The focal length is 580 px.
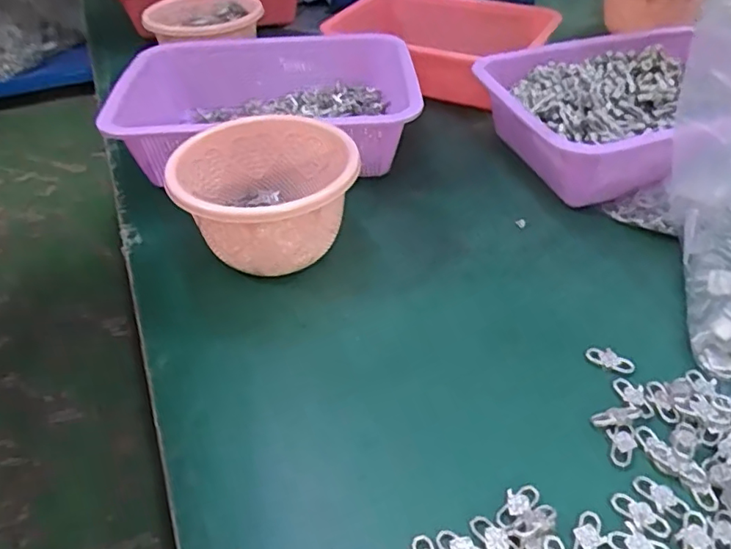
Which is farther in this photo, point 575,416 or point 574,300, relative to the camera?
point 574,300

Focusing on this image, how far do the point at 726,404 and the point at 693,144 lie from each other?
0.211 meters

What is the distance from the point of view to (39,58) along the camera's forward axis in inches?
80.59

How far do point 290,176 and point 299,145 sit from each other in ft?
0.105

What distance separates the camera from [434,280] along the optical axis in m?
0.471

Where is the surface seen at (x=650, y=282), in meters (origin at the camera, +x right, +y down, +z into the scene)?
(0.232, 0.007, 0.475)

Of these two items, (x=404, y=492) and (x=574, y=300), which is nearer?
(x=404, y=492)

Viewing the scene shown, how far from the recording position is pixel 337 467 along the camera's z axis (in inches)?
14.08

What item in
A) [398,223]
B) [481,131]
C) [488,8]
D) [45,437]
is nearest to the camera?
[398,223]

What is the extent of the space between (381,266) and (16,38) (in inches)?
75.06

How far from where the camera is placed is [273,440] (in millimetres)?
372

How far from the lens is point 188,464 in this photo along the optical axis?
361mm

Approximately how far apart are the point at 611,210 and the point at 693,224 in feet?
0.287

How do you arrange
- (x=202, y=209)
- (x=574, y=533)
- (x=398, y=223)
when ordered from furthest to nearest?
(x=398, y=223)
(x=202, y=209)
(x=574, y=533)

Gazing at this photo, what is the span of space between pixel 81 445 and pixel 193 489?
988mm

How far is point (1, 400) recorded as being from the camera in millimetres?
1268

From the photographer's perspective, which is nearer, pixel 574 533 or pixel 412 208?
pixel 574 533

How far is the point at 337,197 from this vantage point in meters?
0.443

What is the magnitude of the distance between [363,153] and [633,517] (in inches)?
15.08

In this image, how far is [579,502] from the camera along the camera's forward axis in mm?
333

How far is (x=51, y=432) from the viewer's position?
47.40 inches

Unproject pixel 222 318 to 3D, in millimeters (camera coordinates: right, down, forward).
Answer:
(-113, 34, 459)

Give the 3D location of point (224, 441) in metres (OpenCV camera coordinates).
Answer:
(-0.089, 0.106, 0.370)
